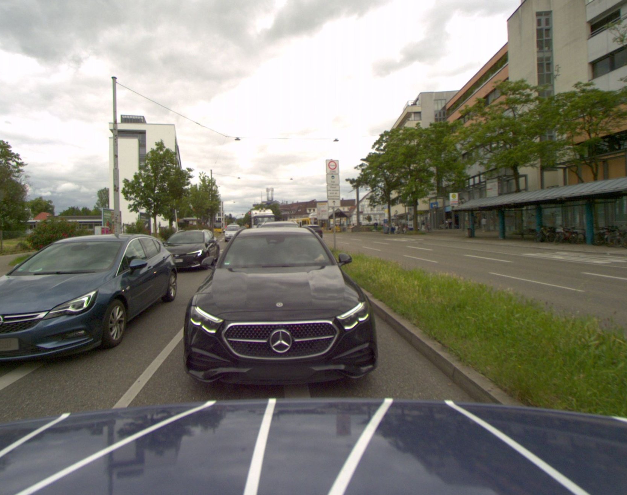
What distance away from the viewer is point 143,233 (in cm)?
2288

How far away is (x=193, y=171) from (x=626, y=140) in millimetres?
39344

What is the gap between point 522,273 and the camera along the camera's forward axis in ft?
41.2

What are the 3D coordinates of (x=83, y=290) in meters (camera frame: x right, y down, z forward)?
(-2.85, 0.53, 3.97)

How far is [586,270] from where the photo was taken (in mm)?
13535

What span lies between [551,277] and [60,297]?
42.4ft

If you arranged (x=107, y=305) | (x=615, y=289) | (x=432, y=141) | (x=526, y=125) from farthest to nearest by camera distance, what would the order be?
(x=432, y=141) → (x=526, y=125) → (x=615, y=289) → (x=107, y=305)

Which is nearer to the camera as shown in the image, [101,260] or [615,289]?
[101,260]

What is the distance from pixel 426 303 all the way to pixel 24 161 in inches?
2642

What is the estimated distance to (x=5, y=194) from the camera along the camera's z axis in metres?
41.9

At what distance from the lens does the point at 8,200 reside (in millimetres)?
41867

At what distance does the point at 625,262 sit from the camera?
16060 mm

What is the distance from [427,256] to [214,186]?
4260cm

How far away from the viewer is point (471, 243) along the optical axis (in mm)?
27520

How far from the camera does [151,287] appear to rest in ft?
18.2

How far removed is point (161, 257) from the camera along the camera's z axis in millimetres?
6657

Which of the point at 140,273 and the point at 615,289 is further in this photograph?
the point at 615,289

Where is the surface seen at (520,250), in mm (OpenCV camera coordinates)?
(11874, 75, 21881)

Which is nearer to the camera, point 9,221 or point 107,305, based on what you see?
point 107,305

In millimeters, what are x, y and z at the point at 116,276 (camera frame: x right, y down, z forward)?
(-2826, 413, 4629)

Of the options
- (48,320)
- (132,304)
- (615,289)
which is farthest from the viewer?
(615,289)

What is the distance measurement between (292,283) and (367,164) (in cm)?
4348

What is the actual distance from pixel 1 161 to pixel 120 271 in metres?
61.8
